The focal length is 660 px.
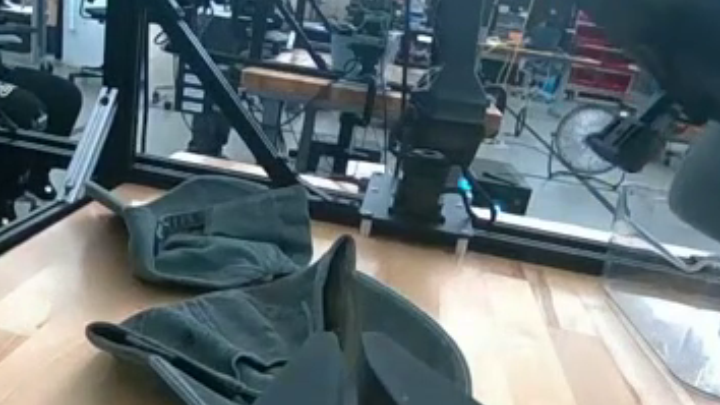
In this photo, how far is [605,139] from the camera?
1.854 feet

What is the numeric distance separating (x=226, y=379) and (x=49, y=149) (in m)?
0.603

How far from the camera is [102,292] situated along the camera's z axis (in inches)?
20.78

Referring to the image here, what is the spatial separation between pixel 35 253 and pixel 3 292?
0.091 m

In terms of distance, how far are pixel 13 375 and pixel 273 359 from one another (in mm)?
171

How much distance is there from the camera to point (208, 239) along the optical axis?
64.9 centimetres

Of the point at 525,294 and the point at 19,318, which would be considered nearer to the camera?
the point at 19,318

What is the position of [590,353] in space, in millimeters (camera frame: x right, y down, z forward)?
(204, 136, 609)

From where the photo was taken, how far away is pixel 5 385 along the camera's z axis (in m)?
0.377

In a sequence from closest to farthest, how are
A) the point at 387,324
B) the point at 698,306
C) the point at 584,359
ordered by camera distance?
1. the point at 387,324
2. the point at 584,359
3. the point at 698,306

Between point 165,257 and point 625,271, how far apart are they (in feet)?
1.740

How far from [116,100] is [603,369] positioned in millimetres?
631

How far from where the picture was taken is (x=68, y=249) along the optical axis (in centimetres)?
59.8

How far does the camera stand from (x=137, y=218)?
1.973ft

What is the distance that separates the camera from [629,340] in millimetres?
654

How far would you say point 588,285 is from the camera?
2.608 feet

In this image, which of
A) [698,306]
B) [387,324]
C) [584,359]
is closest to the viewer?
[387,324]

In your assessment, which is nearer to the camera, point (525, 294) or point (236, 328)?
point (236, 328)

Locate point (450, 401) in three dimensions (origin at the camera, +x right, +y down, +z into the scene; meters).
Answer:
(0.011, 0.024, 0.079)

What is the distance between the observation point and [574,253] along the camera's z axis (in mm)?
840

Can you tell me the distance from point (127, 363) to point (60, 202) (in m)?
0.342

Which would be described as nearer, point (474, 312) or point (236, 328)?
point (236, 328)

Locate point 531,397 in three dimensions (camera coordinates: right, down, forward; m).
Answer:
(0.129, 0.148, 0.506)
